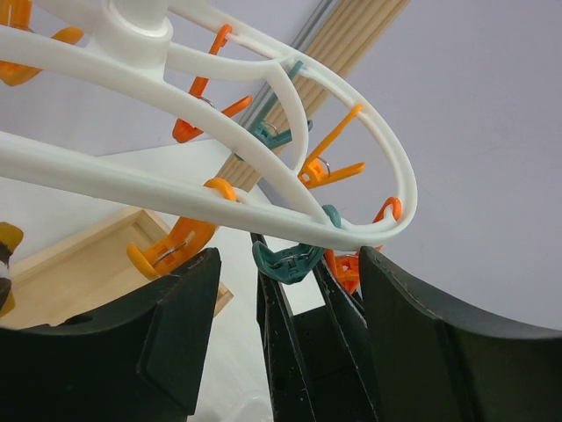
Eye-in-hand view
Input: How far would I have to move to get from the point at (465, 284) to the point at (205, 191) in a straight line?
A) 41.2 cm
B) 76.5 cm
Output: B)
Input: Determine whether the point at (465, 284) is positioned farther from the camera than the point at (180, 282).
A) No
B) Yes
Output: B)
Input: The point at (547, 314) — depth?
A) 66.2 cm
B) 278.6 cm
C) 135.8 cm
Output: A)
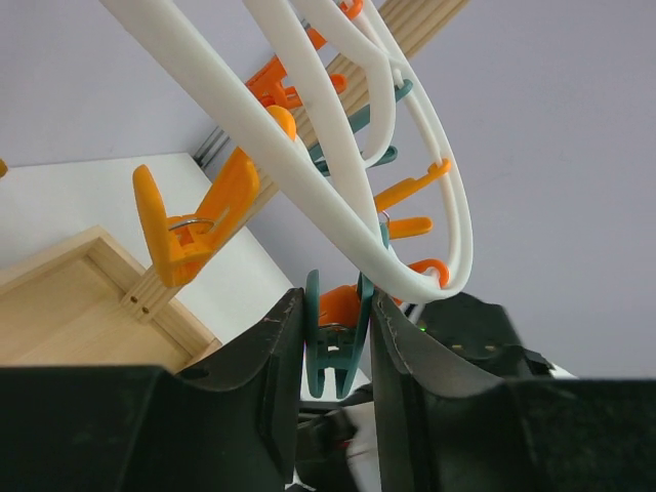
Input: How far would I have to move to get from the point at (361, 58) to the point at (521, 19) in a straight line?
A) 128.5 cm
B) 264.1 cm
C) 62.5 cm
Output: C)
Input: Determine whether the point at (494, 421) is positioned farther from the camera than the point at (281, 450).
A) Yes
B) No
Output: B)
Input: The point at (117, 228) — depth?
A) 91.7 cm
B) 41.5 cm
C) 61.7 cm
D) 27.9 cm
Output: C)
